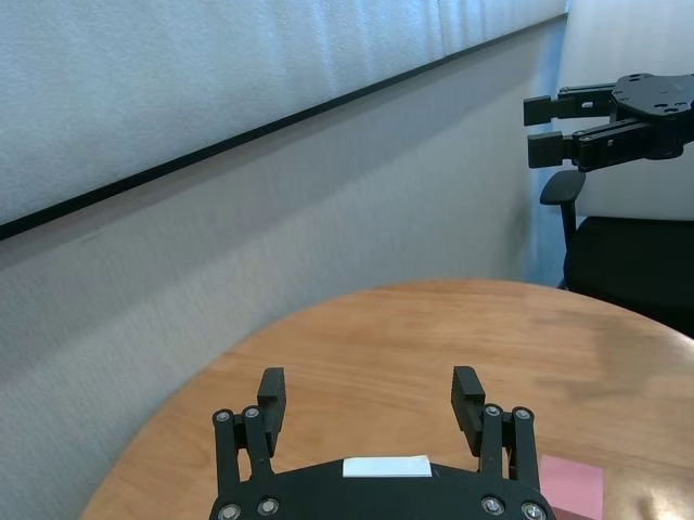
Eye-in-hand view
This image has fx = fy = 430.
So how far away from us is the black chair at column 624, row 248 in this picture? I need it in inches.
44.2 inches
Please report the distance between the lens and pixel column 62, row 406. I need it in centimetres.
41.6 centimetres
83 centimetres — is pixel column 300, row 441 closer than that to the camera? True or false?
True
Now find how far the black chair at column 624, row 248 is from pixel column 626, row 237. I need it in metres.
0.064 metres
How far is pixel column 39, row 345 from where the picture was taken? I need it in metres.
0.393 metres
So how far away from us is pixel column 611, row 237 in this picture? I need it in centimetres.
118.5 centimetres
